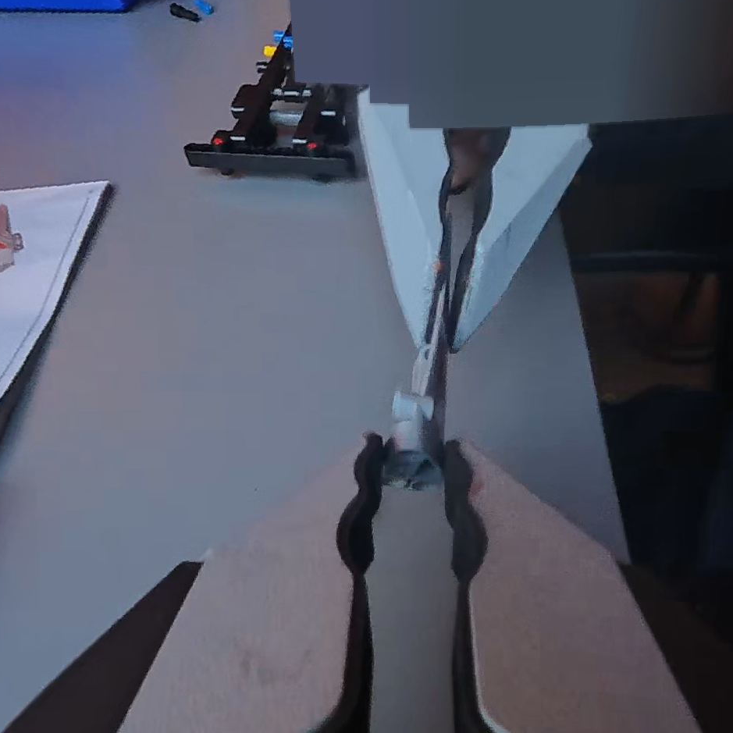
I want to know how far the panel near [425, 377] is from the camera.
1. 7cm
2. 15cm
2
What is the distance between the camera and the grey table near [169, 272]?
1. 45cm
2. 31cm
2
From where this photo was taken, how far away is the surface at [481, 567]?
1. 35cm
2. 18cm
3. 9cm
3
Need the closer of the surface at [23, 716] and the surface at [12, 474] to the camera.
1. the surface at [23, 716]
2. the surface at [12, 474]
1
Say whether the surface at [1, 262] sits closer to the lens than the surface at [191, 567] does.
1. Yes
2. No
2
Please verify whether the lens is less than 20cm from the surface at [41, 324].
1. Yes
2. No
2
